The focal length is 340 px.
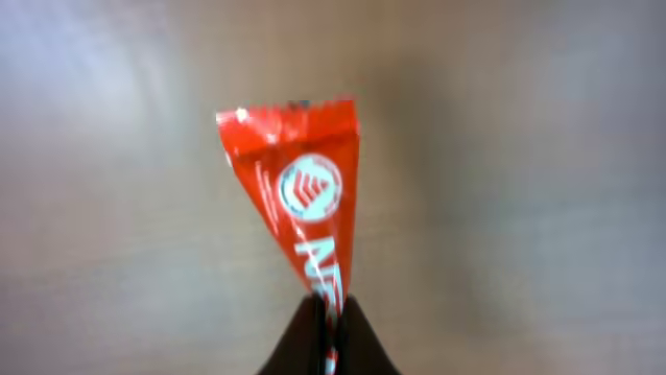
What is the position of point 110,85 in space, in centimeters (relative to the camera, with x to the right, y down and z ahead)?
(-9.3, -4.3, 13.9)

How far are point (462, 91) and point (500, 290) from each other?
0.352 ft

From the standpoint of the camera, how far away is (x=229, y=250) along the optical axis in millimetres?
168

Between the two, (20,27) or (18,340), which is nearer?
(20,27)

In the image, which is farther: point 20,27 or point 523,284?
point 523,284

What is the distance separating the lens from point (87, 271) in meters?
0.17

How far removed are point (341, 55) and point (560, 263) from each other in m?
0.15

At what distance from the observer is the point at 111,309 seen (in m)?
0.18

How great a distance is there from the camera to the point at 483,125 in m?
0.15

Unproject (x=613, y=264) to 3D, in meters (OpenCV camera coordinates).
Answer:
(0.144, 0.040, 0.173)

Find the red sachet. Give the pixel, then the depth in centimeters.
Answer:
(302, 198), 7.5 centimeters

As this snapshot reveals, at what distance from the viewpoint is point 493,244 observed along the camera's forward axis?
0.17 metres

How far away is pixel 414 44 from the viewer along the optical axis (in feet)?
0.44

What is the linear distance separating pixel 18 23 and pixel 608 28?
0.757ft

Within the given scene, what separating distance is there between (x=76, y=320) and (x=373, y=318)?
0.16m

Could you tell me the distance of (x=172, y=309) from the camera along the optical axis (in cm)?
18.1

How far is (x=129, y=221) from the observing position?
0.16 m

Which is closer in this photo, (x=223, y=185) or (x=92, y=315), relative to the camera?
(x=223, y=185)
